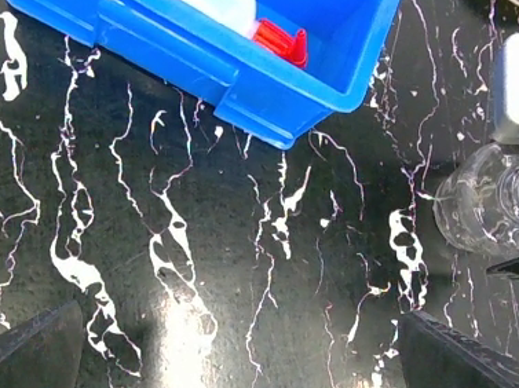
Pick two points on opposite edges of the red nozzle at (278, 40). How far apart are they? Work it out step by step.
True size ≈ 3.0 cm
Opposite edges: (256, 32), (306, 50)
Apparent size = sqrt((306 - 256)^2 + (50 - 32)^2) = 53 px
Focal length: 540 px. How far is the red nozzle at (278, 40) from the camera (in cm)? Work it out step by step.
Distance from the camera = focal length * true size / apparent size = 540 * 3.0 / 53 = 30.6 cm
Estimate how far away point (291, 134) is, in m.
0.335
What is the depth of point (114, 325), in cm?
30.4
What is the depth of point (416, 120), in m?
0.391
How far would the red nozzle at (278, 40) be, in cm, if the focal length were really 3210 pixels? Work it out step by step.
Distance from the camera = focal length * true size / apparent size = 3210 * 3.0 / 53 = 181.7 cm
